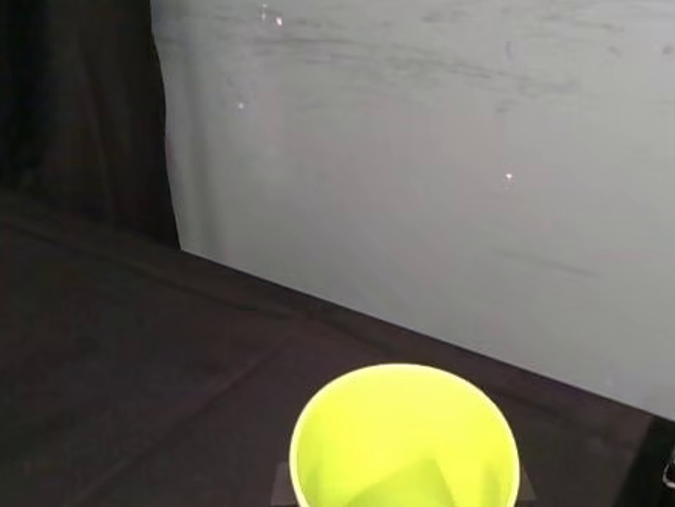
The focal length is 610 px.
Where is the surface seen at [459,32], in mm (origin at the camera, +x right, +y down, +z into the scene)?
(125, -224, 624)

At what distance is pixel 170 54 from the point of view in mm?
906

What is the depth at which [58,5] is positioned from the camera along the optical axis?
2.563 ft

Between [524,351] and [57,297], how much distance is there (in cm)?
50.8

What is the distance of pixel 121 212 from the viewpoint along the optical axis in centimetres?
89.4

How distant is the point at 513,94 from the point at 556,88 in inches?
1.73

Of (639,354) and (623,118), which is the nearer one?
(623,118)

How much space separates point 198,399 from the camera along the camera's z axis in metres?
0.395

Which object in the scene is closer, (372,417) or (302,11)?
(372,417)

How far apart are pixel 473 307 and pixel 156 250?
0.376 metres

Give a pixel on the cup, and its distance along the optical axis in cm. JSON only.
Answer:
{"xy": [404, 478], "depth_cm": 18.2}

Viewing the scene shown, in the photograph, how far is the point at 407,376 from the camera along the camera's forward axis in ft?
0.560

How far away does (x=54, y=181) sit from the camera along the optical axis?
0.865m

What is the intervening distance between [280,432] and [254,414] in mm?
25

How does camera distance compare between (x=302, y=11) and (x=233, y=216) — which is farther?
(x=233, y=216)

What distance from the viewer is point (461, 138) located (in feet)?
2.177

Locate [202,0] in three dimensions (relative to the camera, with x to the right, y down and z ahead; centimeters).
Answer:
(-17.8, -33.4, 82.8)

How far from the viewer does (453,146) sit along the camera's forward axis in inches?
26.50
